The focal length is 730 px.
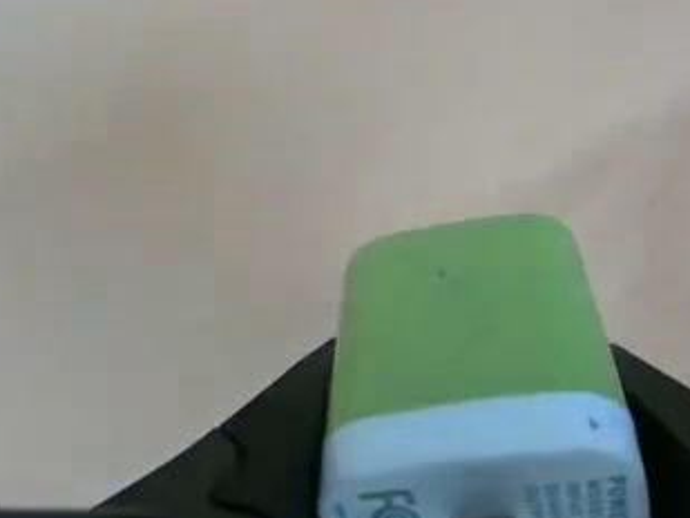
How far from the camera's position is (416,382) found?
0.073 meters

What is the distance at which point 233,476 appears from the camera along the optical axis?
2.59 inches

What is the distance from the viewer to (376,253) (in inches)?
3.74

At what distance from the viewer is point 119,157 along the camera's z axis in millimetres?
122

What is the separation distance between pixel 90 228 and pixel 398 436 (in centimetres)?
7.6

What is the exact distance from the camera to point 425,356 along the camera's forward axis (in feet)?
0.248

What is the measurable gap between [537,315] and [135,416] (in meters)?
0.085

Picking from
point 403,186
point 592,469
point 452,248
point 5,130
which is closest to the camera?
point 592,469

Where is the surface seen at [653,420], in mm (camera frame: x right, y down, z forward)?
(33, 18, 76)

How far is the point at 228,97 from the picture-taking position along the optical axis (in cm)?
12.5

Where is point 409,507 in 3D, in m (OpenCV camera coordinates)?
(0.006, 0.023, 0.068)

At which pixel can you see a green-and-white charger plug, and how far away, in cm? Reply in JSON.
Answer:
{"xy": [470, 407], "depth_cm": 6.9}

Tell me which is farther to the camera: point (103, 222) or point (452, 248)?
point (103, 222)

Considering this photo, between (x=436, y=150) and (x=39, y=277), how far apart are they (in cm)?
7.4

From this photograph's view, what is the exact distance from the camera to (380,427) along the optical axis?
6.9cm

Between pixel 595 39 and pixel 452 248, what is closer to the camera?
pixel 452 248

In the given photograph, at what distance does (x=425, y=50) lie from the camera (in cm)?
13.4

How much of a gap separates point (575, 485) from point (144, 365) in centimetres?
8.8
